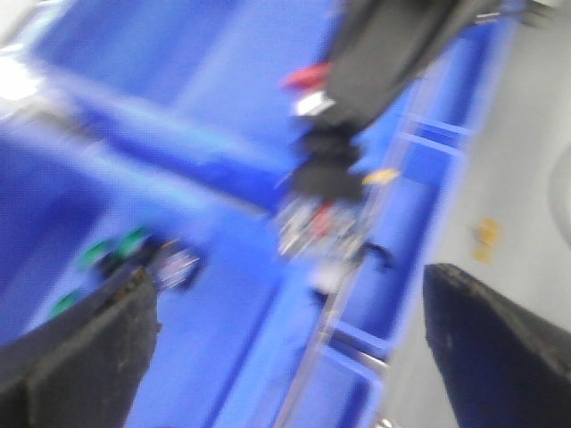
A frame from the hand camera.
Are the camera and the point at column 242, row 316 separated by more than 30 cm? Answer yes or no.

Yes

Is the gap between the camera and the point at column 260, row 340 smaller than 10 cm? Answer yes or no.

No

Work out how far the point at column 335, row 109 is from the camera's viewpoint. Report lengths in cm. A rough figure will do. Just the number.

16

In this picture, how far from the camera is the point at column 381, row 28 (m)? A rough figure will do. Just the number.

0.14

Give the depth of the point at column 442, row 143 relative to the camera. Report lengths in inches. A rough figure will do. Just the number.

40

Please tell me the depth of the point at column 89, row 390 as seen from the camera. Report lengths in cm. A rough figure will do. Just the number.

8

